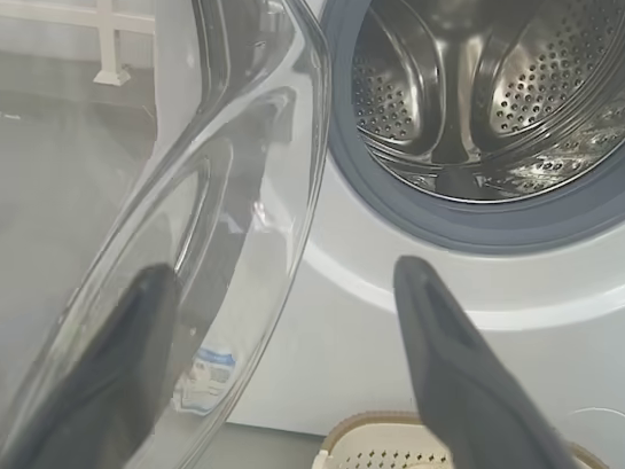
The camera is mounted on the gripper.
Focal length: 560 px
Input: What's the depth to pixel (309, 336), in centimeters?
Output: The depth is 58.6 cm.
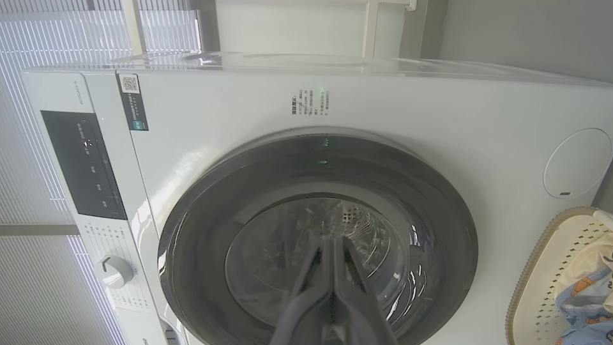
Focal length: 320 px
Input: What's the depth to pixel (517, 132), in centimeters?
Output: The depth is 41.2 cm.
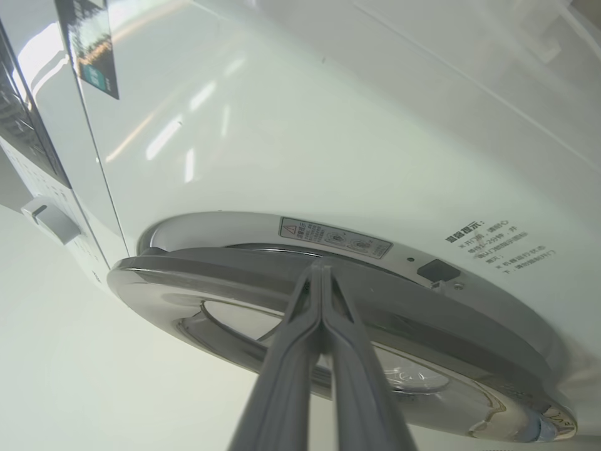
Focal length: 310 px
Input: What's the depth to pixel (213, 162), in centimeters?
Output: The depth is 15.0 cm.
